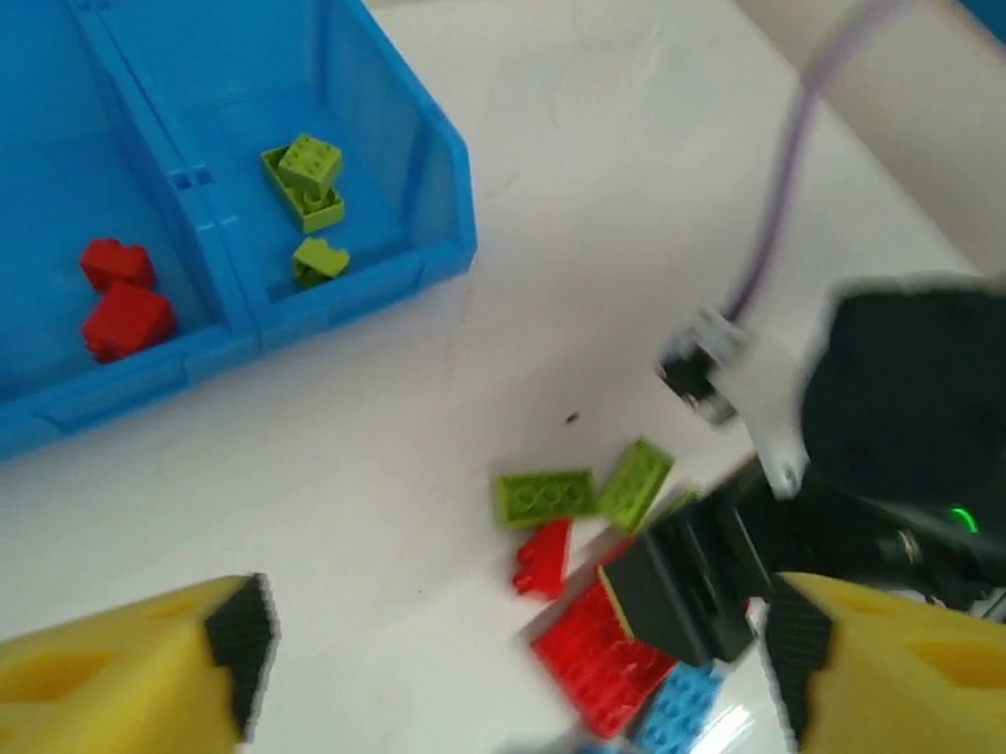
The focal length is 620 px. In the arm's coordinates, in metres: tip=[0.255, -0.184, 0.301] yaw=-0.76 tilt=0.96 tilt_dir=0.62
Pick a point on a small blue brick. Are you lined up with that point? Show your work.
Small blue brick: at (682, 702)
Where the gripper would land, going straight down: (378, 675)
Gap right in the image ≈ 0.175 m
Gap up in the image ≈ -0.014 m
Image right, in the arm's axes = (cos(yaw), sin(yaw)) = (cos(-0.76), sin(-0.76)) = (0.725, -0.689)
Image up, in the arm's axes = (-sin(yaw), cos(yaw)) = (0.689, 0.725)
Move = gap right × image right + gap up × image up = 0.175 × (0.725, -0.689) + (-0.014) × (0.689, 0.725) = (0.117, -0.131) m
New position = tip + move = (0.255, -0.184) + (0.117, -0.131) = (0.372, -0.315) m
Length of the move = √(0.117² + (-0.131)²) = 0.176 m
Lined up (within 0.02 m)? 0.176 ≥ 0.02, so no
